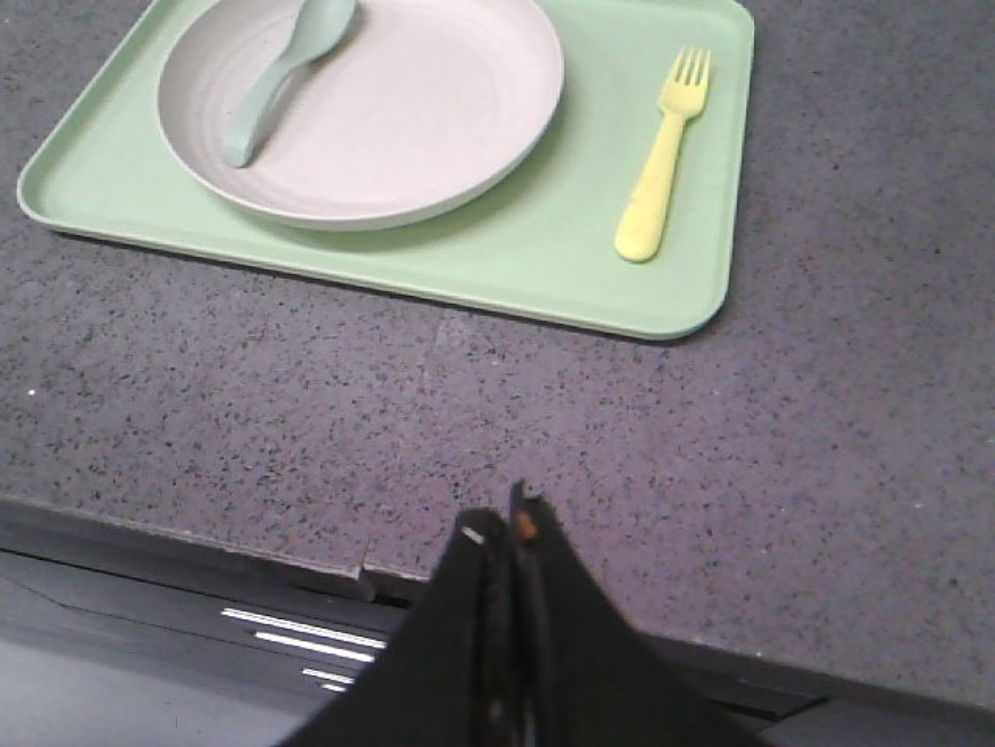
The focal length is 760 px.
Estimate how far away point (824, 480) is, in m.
0.322
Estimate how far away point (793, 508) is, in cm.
31.6
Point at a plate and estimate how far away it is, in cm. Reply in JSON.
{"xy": [437, 94], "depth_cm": 45.3}
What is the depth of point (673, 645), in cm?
29.3
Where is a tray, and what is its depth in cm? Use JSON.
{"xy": [526, 249], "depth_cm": 39.0}
